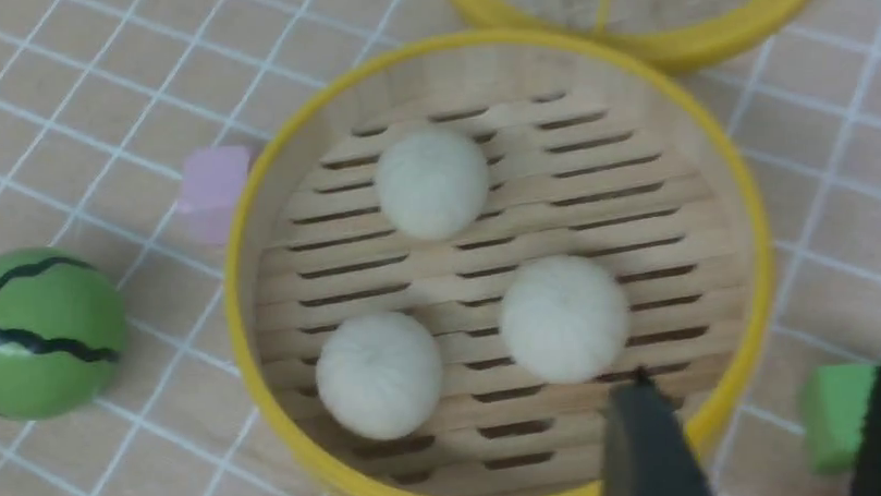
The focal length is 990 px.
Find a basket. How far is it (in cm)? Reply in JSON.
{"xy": [625, 191], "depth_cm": 44.7}
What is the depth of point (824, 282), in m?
0.434
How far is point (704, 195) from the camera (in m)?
0.419
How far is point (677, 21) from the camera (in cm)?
47.7
